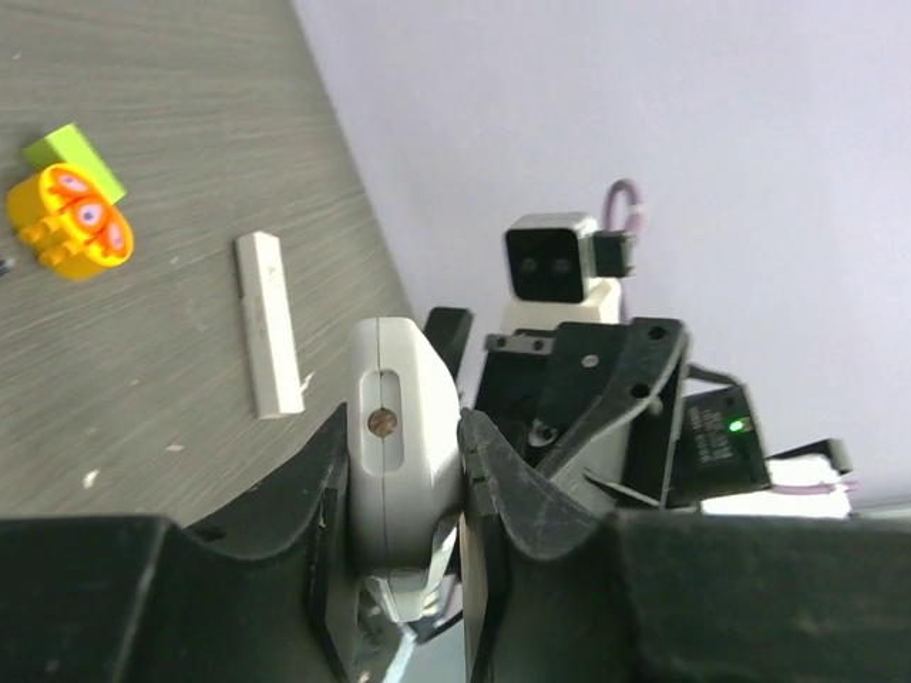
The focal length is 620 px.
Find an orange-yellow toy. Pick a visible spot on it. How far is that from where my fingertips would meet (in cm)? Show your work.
Where the fingertips would meet: pixel (406, 418), depth ≈ 14.9 cm
Orange-yellow toy: pixel (70, 224), depth ≈ 34.0 cm
Forward = object depth − fingertip depth = 34.0 − 14.9 = 19.1 cm
Right of the fingertips ≈ -19.2 cm
Down from the fingertips ≈ -8.4 cm
Total distance = √(forward² + right² + down²) = √(19.1² + (-19.2)² + (-8.4)²) = 28.4 cm
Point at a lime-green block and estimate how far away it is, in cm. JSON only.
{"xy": [66, 148], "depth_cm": 35.8}
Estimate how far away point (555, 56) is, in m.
0.69
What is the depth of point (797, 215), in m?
0.68
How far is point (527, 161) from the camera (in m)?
0.73
